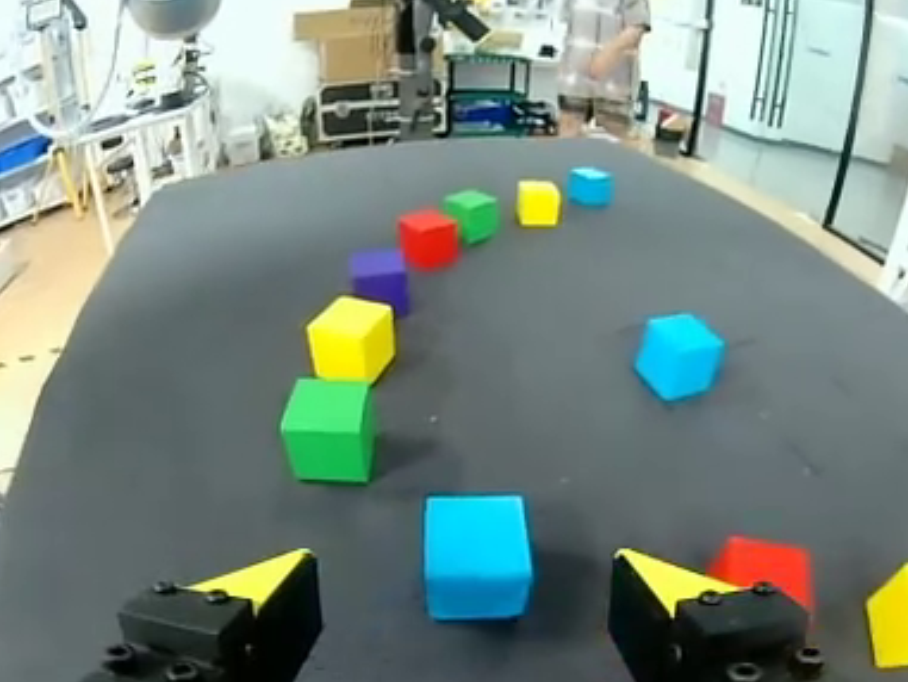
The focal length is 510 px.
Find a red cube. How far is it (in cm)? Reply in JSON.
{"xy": [744, 563], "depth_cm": 13.2}
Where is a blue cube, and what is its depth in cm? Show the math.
Position in the image: (480, 573)
Endpoints: (425, 558), (530, 558)
Span in pixels = 530 - 425 = 105 px
True span ≈ 2.9 cm
Distance from the camera = focal length · true span / span in pixels = 510 · 2.9 / 105 = 14.1 cm
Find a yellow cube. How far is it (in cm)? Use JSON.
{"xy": [353, 330], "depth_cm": 22.0}
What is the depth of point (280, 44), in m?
3.114
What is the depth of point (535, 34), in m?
3.819
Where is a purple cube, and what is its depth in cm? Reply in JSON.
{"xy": [380, 275], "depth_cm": 26.6}
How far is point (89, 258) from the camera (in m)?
2.059
